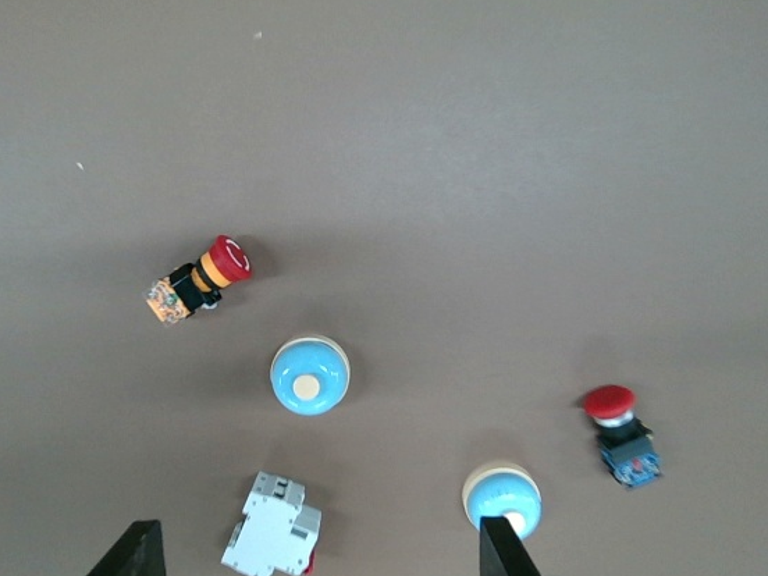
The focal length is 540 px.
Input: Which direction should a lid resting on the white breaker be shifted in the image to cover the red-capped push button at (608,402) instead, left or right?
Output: right
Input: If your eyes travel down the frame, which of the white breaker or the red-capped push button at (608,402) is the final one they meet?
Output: the white breaker
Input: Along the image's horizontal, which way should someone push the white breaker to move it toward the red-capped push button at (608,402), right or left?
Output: right
